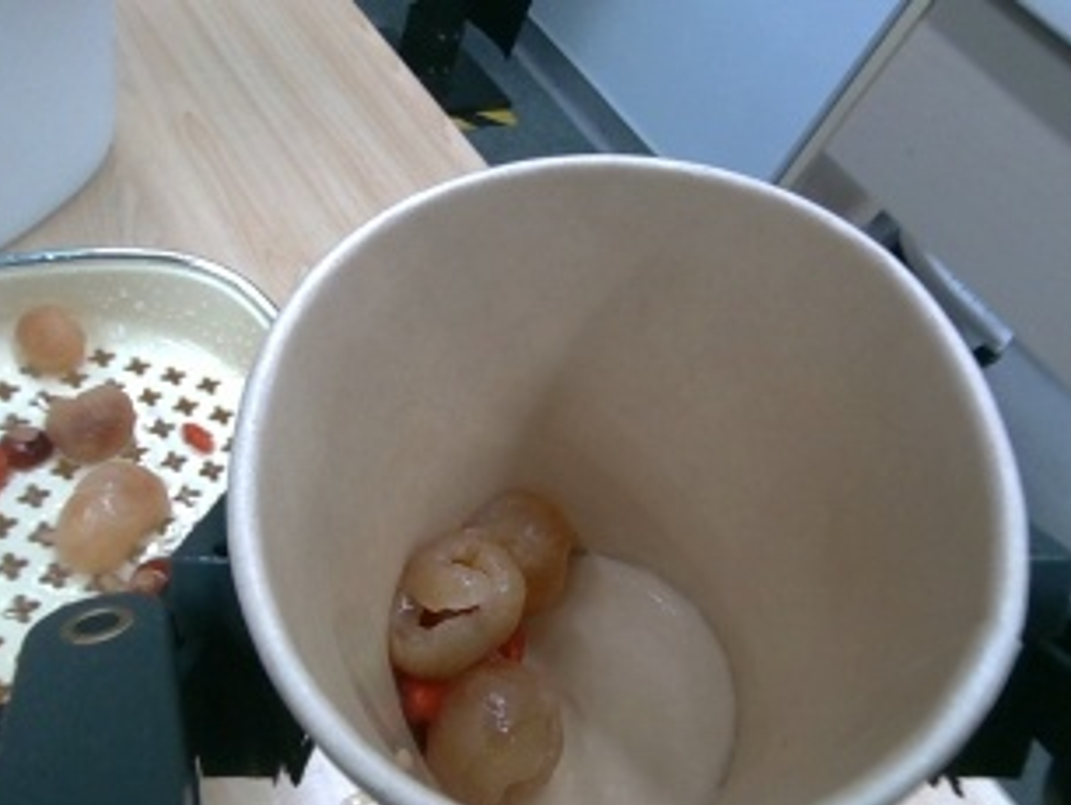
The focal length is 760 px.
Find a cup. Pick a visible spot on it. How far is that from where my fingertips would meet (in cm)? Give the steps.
Where the fingertips would meet: at (579, 463), depth ≈ 11.2 cm
Cup: at (757, 383), depth ≈ 10.2 cm
Ahead = object depth - fingertip depth = 10.2 - 11.2 = -1.0 cm
Right of the fingertips ≈ 2.3 cm
Down from the fingertips ≈ -1.1 cm
Total distance = √(ahead² + right² + down²) = √((-1.0)² + 2.3² + (-1.1)²) = 2.7 cm
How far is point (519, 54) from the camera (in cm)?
187.7
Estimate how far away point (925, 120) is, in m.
1.262
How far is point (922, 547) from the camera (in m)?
0.078
